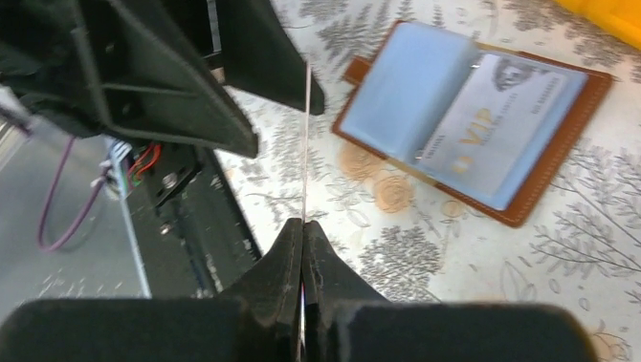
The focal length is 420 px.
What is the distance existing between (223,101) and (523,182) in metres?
0.178

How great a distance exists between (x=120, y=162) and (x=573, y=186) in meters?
0.461

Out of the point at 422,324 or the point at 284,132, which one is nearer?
the point at 422,324

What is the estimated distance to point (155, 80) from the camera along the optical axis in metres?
0.187

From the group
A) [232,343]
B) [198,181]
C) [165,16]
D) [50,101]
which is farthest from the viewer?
[198,181]

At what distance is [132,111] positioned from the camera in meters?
0.199

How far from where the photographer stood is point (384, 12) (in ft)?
1.132

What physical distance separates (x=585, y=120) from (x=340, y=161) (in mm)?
162

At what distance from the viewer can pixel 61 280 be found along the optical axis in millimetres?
484

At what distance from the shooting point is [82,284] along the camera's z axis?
457 mm

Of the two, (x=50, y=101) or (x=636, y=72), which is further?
(x=50, y=101)

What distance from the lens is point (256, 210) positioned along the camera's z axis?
0.355 m

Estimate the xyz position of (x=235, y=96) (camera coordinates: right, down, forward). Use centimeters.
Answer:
(-8.5, -8.4, 41.2)

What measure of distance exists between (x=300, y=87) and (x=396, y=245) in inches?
5.18

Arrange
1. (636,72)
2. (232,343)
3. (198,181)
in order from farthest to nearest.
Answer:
(198,181) > (636,72) > (232,343)

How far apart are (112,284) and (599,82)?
0.455m

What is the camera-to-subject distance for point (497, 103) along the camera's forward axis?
0.861 feet

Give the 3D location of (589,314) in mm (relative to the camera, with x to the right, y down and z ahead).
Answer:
(138, 69, 216)

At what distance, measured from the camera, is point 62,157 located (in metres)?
0.574

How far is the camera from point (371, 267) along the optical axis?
0.286 m

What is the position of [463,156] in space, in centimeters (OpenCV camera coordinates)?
(9.0, -1.6, 26.5)

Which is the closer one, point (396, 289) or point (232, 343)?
point (232, 343)

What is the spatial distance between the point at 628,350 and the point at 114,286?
1.402 ft
